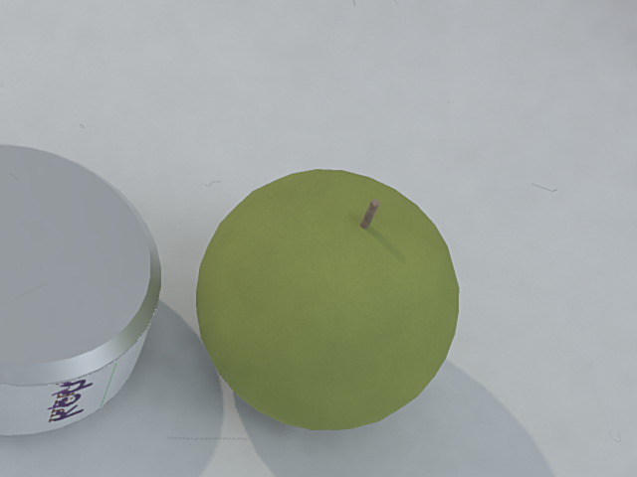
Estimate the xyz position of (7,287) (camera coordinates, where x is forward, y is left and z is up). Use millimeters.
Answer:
(473, 86, -14)

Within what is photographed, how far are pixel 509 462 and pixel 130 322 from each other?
13.1cm

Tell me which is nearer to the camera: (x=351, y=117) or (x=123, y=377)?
(x=123, y=377)

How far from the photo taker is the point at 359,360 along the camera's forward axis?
46.8 centimetres

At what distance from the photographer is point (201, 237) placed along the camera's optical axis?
550 millimetres

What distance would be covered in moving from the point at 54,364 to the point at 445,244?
11.8 centimetres

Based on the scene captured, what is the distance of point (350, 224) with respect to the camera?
0.475 m

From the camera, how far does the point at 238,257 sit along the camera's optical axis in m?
0.476

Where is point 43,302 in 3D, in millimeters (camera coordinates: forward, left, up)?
(473, 76, -18)

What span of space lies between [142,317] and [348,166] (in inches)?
5.14

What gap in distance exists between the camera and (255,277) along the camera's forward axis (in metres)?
0.470

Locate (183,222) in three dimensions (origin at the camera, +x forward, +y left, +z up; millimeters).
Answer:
(551, 43, 5)

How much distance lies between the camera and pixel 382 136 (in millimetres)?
602

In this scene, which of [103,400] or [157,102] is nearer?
[103,400]

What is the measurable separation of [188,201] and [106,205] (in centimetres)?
6.0

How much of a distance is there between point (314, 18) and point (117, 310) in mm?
189

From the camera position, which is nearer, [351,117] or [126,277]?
[126,277]

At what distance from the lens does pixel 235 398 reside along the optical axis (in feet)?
1.689

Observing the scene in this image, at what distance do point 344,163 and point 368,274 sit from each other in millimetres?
125

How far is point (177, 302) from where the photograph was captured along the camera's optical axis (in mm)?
531

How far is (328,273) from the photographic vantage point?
466 millimetres
